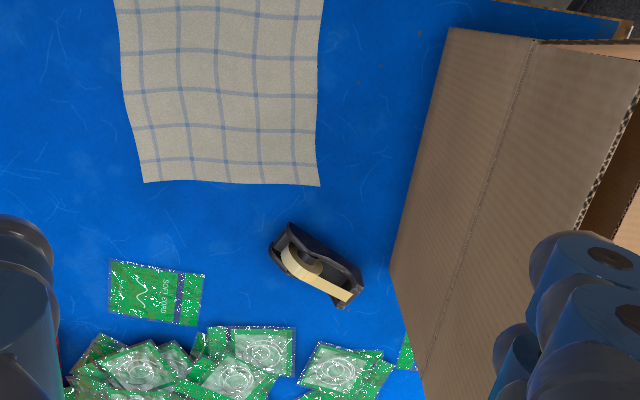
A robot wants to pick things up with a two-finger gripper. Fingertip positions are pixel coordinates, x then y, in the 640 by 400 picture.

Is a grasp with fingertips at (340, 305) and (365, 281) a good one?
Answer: No

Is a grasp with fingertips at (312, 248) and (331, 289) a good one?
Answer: No

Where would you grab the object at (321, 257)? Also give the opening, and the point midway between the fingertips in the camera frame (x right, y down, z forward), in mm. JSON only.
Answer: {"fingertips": [[300, 283], [334, 247]], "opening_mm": 83, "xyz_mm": [-5, 101, 642]}

